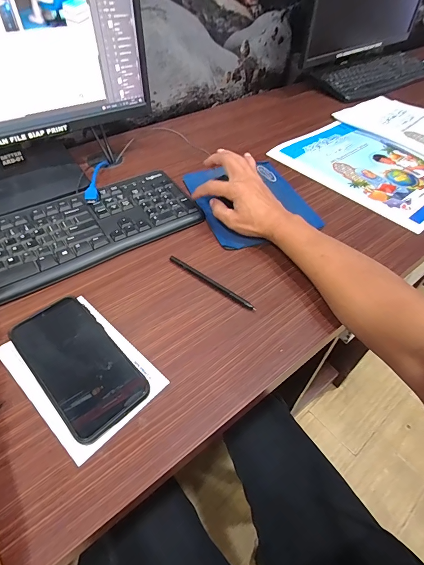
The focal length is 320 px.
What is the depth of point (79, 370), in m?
0.333
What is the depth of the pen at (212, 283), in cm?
42.5
